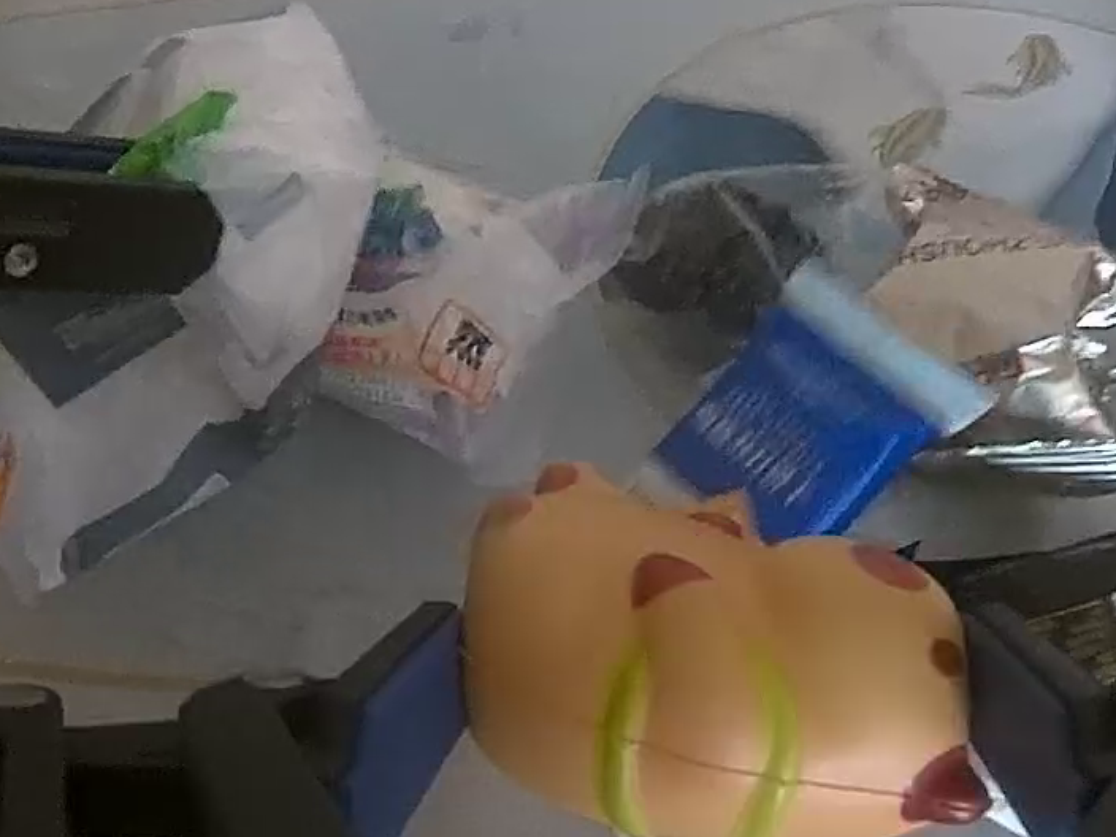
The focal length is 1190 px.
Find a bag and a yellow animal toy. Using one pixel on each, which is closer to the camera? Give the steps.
Bag: at (257, 157), depth ≈ 17.3 cm
Yellow animal toy: at (717, 665), depth ≈ 12.6 cm
Compare the depths: 12.6 < 17.3
Answer: yellow animal toy
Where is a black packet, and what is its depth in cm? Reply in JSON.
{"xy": [1110, 601], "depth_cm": 19.5}
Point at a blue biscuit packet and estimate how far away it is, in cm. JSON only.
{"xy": [793, 411], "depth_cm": 19.8}
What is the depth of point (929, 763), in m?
0.127
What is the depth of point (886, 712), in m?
0.127
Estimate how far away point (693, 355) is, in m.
0.269
